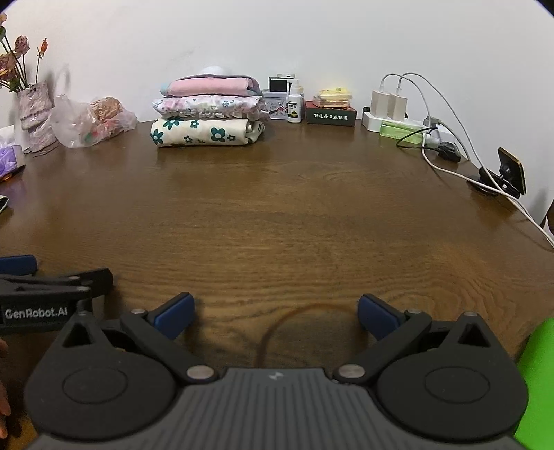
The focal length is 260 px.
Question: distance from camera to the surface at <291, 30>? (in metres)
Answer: Looks like 0.468m.

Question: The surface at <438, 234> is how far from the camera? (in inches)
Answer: 8.7in.

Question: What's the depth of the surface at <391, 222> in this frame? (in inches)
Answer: It's about 9.1in away.

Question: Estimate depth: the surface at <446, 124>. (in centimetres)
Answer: Approximately 54.7cm.

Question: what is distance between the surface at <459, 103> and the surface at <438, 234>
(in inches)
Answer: About 22.3in, straight-line.

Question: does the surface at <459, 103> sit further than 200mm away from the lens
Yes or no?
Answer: yes

